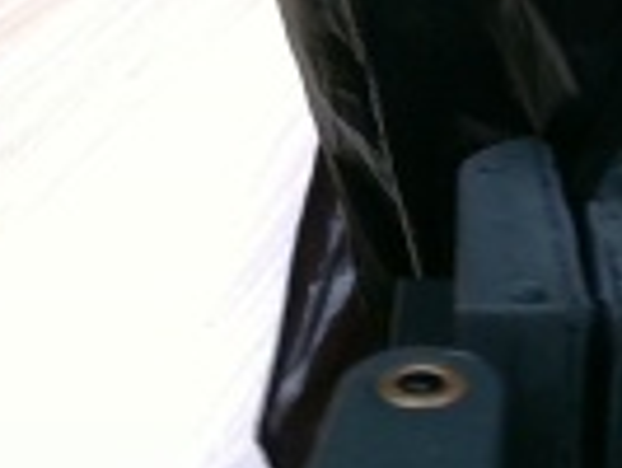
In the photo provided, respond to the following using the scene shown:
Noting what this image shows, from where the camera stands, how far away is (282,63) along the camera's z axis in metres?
0.445

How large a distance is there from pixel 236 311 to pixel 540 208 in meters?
0.295

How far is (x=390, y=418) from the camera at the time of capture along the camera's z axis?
0.068 metres

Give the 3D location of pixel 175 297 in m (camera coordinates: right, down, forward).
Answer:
(-0.048, 0.023, 0.386)

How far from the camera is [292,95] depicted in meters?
0.435

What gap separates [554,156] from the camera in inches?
4.00

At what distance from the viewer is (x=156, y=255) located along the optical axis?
0.398m

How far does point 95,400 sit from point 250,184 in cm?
10.1

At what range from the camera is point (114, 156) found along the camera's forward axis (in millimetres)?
426

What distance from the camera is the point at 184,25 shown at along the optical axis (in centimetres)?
46.2

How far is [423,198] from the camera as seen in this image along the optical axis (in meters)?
0.122

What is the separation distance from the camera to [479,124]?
112mm

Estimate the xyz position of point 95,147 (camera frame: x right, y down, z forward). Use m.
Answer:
(-0.085, -0.036, 0.429)

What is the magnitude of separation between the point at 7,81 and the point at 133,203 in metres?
0.090

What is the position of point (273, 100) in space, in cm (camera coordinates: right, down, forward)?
(-1.4, -5.7, 43.4)

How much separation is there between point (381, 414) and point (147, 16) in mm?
421
